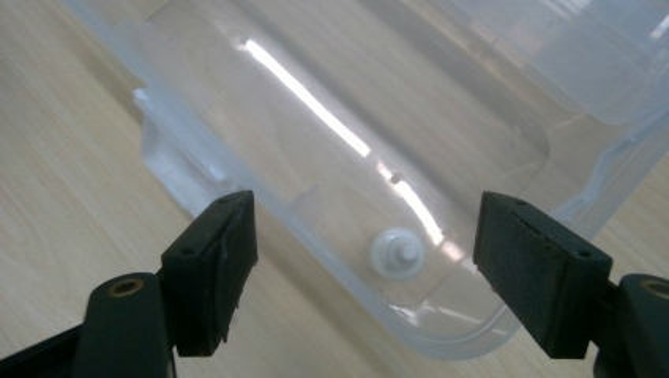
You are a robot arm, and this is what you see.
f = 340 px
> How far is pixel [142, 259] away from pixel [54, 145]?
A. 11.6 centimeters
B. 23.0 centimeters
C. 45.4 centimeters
A.
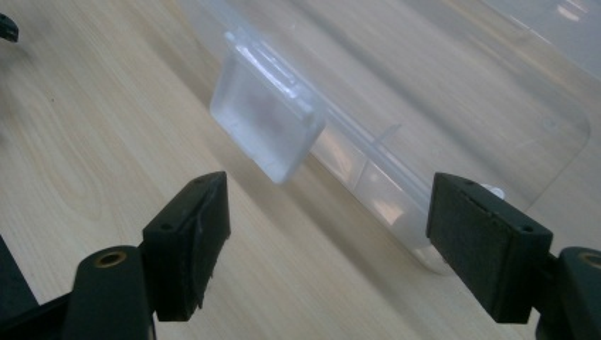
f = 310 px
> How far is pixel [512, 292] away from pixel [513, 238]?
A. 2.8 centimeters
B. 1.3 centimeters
B.
